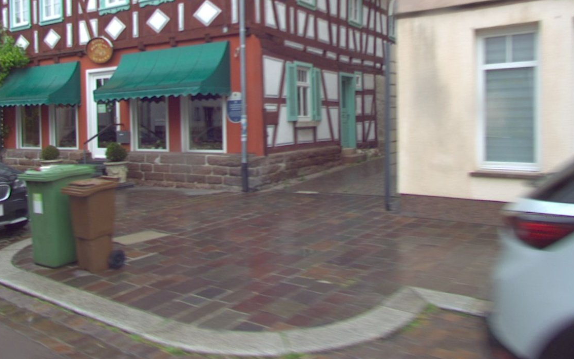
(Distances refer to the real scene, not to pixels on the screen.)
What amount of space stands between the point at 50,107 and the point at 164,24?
15.8ft

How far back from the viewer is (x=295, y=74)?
1180cm

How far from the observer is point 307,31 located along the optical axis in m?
12.3

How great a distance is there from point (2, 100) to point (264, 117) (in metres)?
7.64

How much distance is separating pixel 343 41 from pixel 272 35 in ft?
12.9

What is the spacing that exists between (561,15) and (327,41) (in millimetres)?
7651

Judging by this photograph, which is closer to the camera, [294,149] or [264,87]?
[264,87]

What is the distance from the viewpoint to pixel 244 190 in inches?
411

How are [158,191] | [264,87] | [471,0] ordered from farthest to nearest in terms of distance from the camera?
[158,191] → [264,87] → [471,0]

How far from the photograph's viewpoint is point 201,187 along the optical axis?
11.0 metres

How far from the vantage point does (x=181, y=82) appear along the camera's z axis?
9997 mm

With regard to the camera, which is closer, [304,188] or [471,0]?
[471,0]

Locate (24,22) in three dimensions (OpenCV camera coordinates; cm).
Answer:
(-760, -440, 1386)

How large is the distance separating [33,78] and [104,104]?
237 cm

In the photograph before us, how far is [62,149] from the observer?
13353mm

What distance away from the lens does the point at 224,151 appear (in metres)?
10.9

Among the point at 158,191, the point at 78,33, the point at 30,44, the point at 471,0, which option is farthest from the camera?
the point at 30,44

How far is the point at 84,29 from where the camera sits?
12530 mm

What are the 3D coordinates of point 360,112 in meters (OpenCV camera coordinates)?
(2.22, -2.00, 15.75)

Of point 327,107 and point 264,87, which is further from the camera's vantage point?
point 327,107

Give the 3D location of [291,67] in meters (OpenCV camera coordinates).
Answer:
(0.11, -2.50, 11.70)

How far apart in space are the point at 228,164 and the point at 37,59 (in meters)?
7.24

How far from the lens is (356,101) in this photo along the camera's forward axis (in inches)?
604
